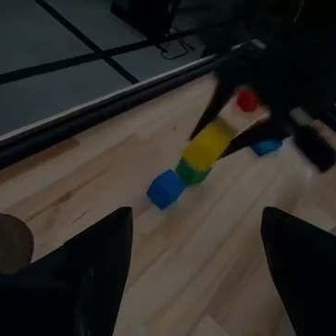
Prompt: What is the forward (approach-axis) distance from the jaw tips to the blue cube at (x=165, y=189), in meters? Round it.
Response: about 0.22 meters

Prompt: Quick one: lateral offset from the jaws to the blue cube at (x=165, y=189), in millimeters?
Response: left by 18 millimeters

